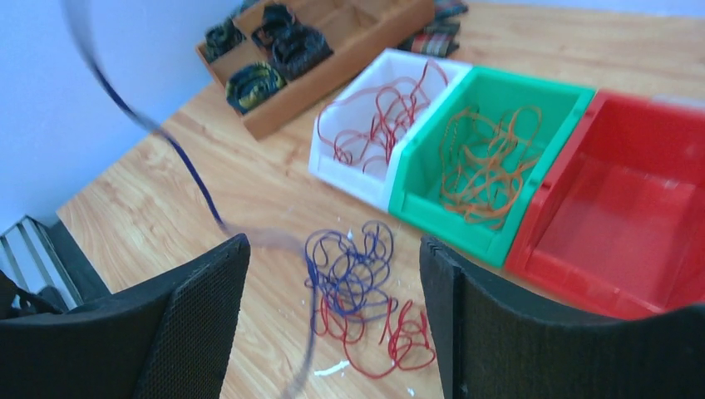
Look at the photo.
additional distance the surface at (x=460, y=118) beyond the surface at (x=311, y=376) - 5.9 centimetres
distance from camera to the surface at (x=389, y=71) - 45.2 centimetres
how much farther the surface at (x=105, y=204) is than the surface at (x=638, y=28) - 10.2 centimetres
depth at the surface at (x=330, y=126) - 41.3 centimetres
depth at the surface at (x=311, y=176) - 47.1 centimetres
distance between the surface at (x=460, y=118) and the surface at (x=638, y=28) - 30.6 centimetres
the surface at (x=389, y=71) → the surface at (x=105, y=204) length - 48.4 centimetres
